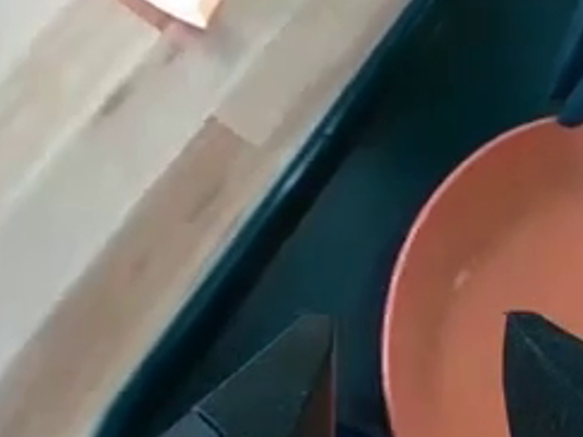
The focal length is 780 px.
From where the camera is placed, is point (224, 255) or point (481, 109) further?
point (481, 109)

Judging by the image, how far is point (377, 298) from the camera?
15.59 inches

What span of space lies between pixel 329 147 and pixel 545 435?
313mm

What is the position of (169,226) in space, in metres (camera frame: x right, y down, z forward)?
(-0.059, 0.004, 0.387)

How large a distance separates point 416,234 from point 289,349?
0.912 feet

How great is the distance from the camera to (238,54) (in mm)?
408

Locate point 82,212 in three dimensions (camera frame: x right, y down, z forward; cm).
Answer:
(-9.9, -0.3, 38.1)

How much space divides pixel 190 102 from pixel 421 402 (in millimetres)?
188

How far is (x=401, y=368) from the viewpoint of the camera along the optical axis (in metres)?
0.363

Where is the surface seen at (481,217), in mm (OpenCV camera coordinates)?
(98, -1, 392)

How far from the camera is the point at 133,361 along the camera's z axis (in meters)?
0.373

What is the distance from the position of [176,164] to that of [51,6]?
0.100 m

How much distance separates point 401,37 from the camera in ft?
1.336

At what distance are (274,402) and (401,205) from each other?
0.337 meters

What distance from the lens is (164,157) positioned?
1.286 ft

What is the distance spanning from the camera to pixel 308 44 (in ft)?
1.365

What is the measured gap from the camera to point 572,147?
15.61 inches

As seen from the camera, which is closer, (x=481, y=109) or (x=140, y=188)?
(x=140, y=188)

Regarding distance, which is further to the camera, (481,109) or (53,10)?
(481,109)

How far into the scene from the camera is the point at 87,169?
1.262 ft

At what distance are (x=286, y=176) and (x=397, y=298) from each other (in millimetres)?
81
